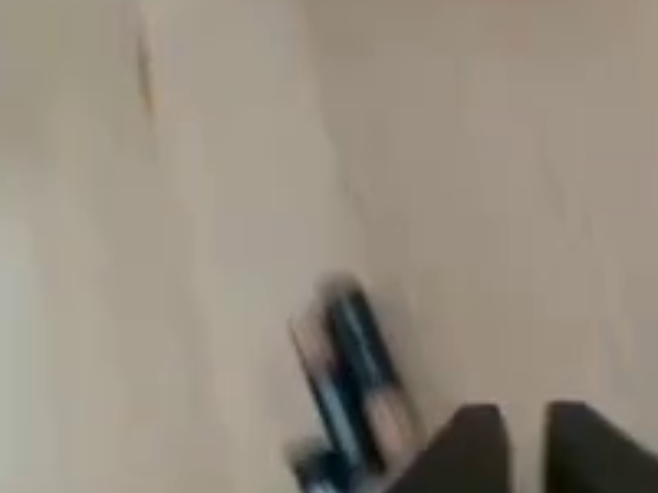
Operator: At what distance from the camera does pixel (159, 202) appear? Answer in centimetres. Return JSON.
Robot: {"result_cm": 29.6}
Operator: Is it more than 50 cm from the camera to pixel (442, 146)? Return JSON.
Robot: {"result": false}
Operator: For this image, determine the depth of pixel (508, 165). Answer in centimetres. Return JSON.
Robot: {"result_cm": 25.0}
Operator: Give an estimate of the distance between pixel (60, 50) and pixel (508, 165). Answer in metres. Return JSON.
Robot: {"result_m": 0.153}
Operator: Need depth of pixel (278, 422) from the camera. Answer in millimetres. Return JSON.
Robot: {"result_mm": 257}
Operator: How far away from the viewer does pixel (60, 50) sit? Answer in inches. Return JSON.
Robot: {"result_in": 13.1}
